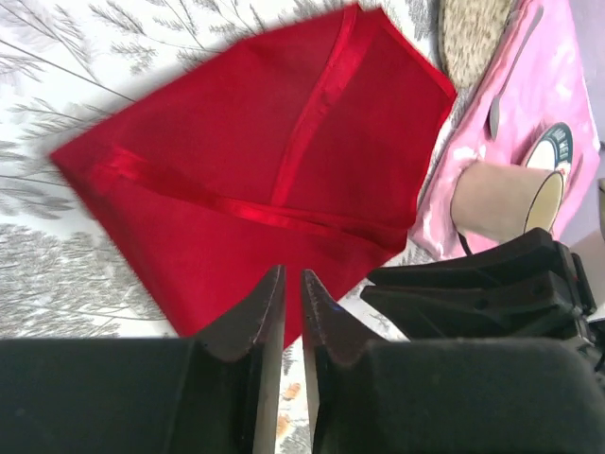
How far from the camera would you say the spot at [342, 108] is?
That's 27.9cm.
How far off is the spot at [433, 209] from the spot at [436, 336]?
roughly 16.8cm
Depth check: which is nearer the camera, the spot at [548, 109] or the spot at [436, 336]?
The spot at [436, 336] is the nearer one.
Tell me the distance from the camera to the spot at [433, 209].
Roughly 38.7cm from the viewpoint.
